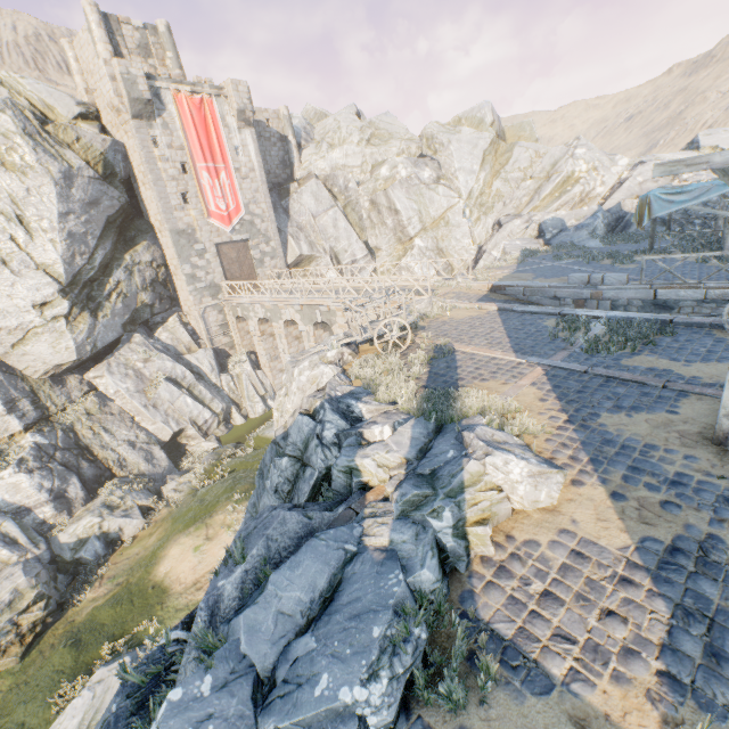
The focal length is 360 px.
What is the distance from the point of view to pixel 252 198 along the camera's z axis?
29.1 m

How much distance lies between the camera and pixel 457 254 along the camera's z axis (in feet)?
110

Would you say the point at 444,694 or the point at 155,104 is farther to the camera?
the point at 155,104

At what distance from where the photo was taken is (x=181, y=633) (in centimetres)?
476

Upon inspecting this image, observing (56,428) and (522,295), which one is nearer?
(522,295)

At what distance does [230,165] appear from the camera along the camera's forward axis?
2738 cm

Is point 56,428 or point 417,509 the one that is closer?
point 417,509

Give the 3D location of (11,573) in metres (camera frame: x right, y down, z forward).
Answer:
(-13.56, 8.04, 14.02)

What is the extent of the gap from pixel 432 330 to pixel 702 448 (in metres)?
8.29

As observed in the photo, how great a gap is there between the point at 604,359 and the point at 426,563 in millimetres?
7327

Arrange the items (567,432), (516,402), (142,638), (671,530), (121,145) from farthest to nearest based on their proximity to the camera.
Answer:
(121,145), (142,638), (516,402), (567,432), (671,530)

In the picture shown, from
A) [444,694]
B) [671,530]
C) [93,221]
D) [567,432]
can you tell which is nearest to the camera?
[444,694]

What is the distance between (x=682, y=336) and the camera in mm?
9344

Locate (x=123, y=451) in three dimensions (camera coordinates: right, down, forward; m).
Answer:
(-14.02, 5.07, 21.22)

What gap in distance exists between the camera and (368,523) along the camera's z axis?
198 inches

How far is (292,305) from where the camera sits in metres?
23.4

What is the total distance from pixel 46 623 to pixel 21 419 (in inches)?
399

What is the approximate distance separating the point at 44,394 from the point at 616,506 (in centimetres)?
2635

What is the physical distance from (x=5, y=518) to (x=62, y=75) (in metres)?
86.7

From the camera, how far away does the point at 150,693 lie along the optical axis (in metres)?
3.96

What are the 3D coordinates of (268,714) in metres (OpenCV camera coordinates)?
(-0.83, 3.02, 3.14)

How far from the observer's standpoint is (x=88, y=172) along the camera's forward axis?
21812mm

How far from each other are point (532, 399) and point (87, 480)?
2212 centimetres
